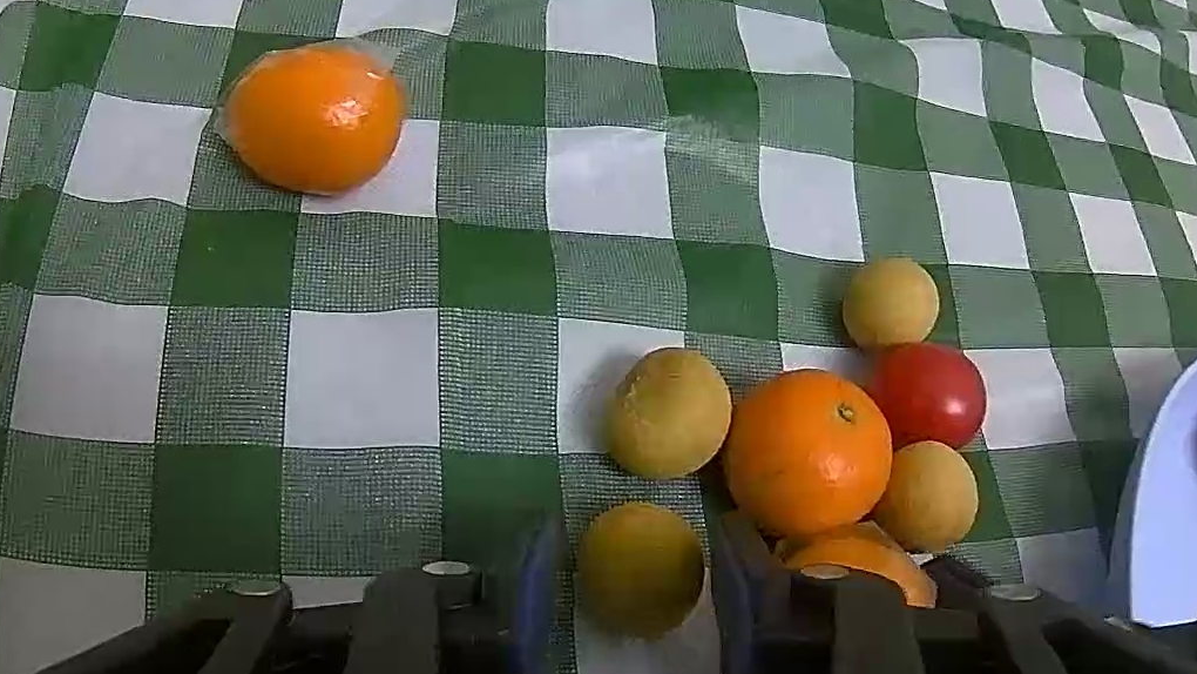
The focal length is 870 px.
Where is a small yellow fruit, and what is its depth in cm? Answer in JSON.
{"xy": [665, 424], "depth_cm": 17.9}
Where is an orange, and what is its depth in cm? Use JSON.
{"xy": [313, 116], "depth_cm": 17.6}
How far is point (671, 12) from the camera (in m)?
0.253
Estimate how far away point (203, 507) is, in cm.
15.4
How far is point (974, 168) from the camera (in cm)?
26.6
